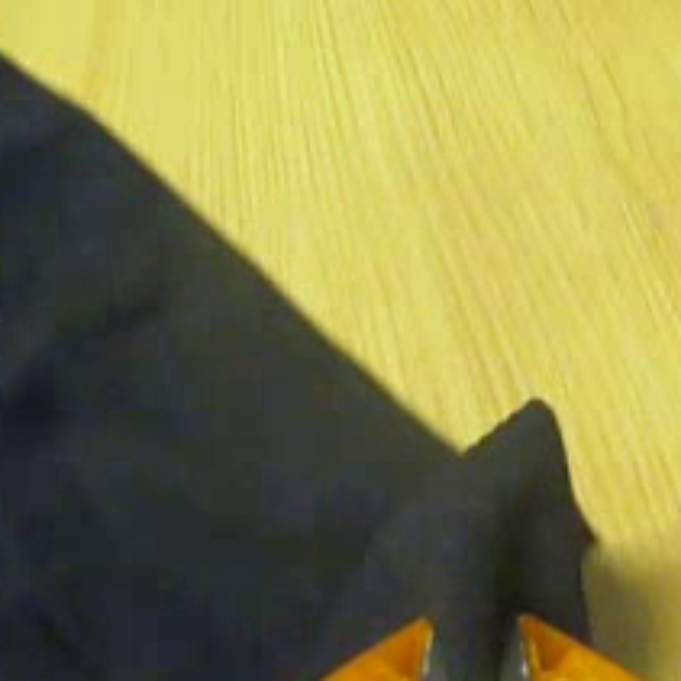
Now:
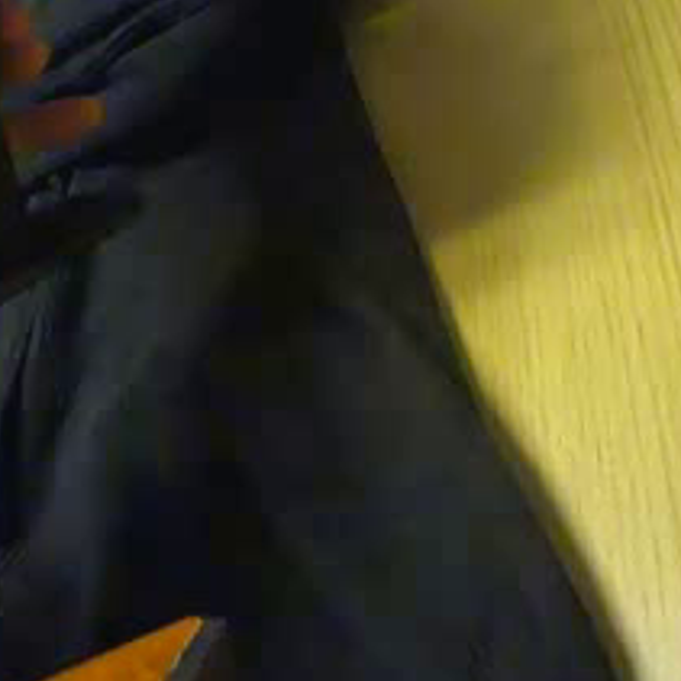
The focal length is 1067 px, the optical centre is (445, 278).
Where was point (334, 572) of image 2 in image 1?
out of view
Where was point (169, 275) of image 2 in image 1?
out of view
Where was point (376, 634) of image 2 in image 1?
out of view
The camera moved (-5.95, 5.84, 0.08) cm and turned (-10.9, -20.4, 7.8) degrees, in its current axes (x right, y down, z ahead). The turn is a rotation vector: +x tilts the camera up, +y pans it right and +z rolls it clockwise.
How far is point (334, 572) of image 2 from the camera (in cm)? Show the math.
Match in image 1: out of view, so can't triangulate
Depth by eye ≈ 25.0 cm
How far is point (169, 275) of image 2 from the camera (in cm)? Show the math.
Match in image 1: out of view, so can't triangulate
Depth by eye ≈ 34.1 cm
